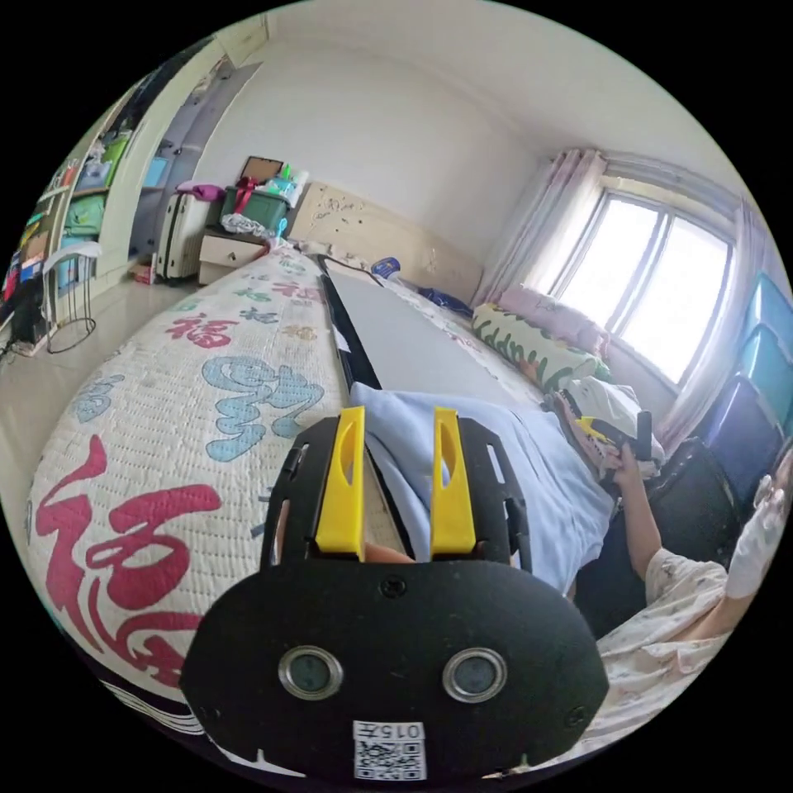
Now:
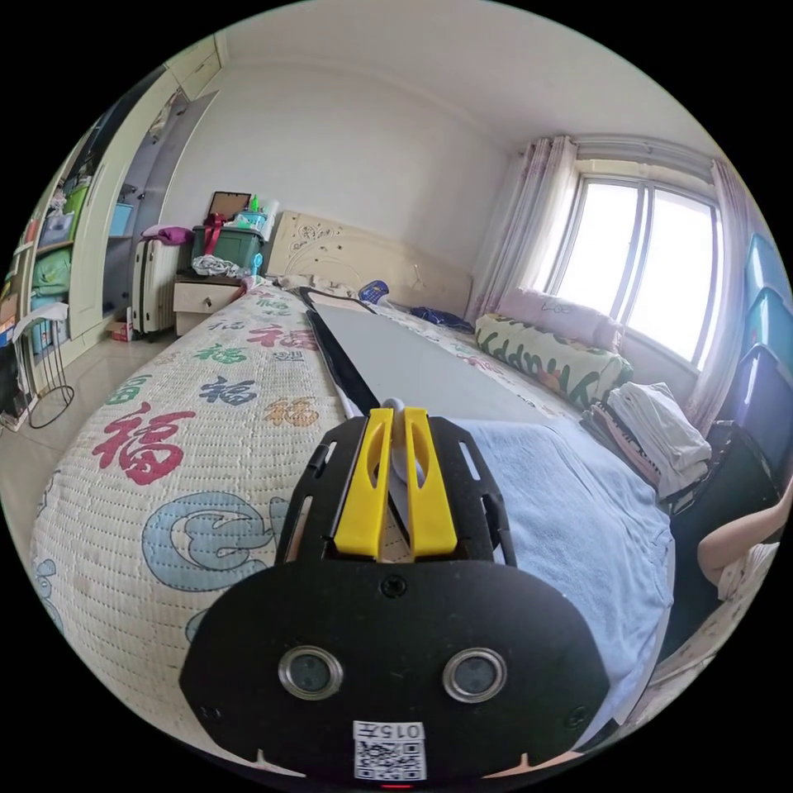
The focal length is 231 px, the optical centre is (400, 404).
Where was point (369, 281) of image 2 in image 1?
[383, 257]
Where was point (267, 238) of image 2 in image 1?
[293, 205]
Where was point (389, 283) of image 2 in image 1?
[402, 262]
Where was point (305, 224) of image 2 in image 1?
[330, 196]
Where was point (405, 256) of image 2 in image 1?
[422, 239]
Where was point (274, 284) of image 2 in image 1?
[295, 248]
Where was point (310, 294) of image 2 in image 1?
[326, 261]
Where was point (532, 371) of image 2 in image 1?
[515, 359]
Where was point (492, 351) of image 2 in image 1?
[484, 336]
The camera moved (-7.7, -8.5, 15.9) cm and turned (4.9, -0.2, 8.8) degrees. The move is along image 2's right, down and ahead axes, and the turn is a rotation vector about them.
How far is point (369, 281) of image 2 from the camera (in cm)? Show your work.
In image 1: (383, 257)
Lens distortion: too large to triangulate
Depth ≈ 202.2 cm
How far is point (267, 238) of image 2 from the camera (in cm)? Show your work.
In image 1: (293, 205)
Lens distortion: too large to triangulate
Depth ≈ 144.9 cm
